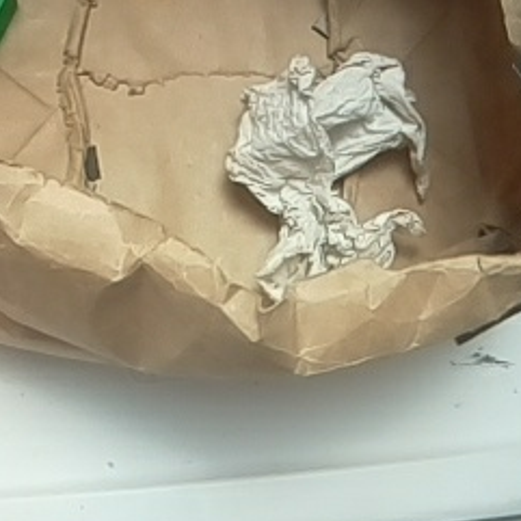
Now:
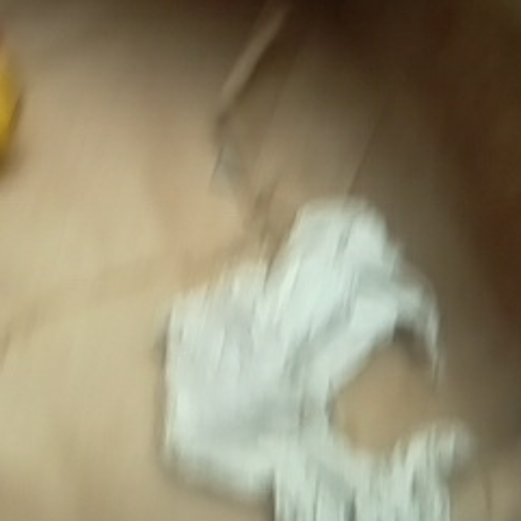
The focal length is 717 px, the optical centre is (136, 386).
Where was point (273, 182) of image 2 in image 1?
[351, 40]
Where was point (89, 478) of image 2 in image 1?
[168, 186]
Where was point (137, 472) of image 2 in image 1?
[200, 192]
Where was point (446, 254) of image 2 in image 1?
[452, 122]
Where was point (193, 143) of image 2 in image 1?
[304, 2]
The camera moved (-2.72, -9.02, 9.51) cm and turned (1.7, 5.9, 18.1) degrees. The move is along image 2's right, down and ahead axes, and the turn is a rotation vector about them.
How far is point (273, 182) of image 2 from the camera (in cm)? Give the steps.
Same point in image 1: (351, 40)
Lens distortion: too large to triangulate
Depth by eye ≈ 19.7 cm
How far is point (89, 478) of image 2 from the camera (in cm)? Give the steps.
Same point in image 1: (168, 186)
Lens distortion: small
Without the rotation = (168, 186) rotated by (-1.7, -5.9, -18.1) degrees = (35, 219)
Shift in y = 219 - 478 = -259 px
Pixels from centre = 219 - 386 = -167 px
Depth = (focal length × move down - pixels from centre × move ahead) / shift = (717 × (-9.02) - (-167) × 9.51) / (-259) = (-6467.34 - (-1588.17)) / (-259) = -4879.17 / (-259) = 18.8 cm
